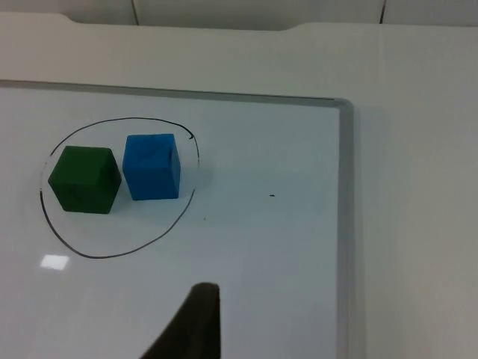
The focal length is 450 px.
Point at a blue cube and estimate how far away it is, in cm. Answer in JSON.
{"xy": [151, 166], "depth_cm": 44.2}
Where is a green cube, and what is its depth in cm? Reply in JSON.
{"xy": [85, 177], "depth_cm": 44.2}
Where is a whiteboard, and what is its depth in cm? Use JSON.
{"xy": [258, 232], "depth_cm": 45.0}
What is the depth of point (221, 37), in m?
0.70
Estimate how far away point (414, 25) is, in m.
0.69
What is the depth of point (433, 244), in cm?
43.6
